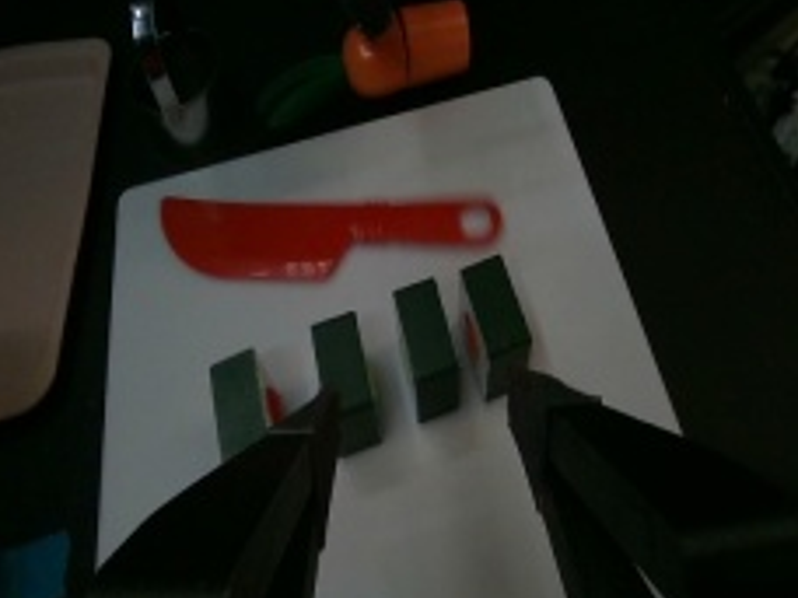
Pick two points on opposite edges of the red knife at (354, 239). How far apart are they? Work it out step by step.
Real span ≈ 18.8 cm
Edge pixels: (169, 239), (498, 239)
Span in the image = 498 − 169 = 329 px
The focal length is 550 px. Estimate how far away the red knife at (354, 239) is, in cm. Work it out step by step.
Depth = focal length × real span ÷ span in the image = 550 × 18.8 ÷ 329 = 31.4 cm
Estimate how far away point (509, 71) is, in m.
0.354
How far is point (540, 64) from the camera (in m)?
0.355
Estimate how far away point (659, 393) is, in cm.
27.0
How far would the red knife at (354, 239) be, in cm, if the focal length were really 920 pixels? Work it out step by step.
Depth = focal length × real span ÷ span in the image = 920 × 18.8 ÷ 329 = 52.6 cm
